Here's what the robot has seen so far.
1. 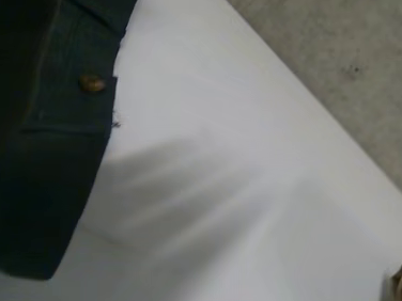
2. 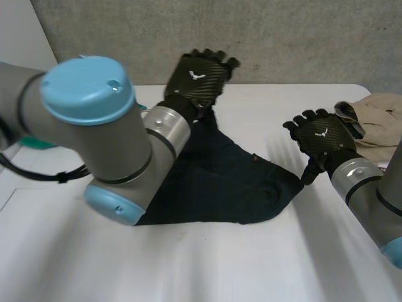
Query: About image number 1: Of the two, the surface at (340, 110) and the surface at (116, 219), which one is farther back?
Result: the surface at (340, 110)
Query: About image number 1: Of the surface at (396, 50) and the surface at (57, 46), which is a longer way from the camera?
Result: the surface at (396, 50)
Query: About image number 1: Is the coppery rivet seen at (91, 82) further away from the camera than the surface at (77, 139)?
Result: yes
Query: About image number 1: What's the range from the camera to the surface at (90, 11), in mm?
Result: ~332 millimeters
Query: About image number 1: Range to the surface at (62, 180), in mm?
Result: ~198 millimeters
